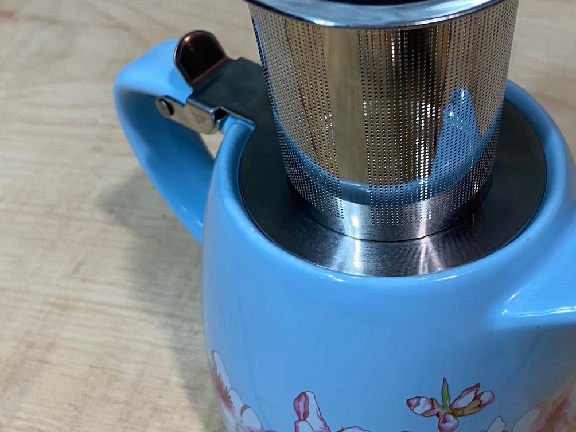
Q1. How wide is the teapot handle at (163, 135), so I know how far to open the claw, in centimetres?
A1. It measures about 1.9 centimetres.

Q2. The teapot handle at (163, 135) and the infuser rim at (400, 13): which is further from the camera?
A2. I'd go with the teapot handle.

